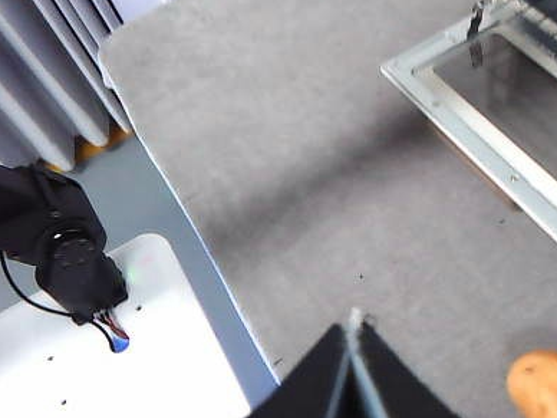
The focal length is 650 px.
The picture puts the table located at 355,157 at a depth of 683 millimeters.
Point 467,272 appears at a camera distance of 576 millimeters.
The direct distance between the table located at 355,157 and point 530,321 works out to 250 millimeters.
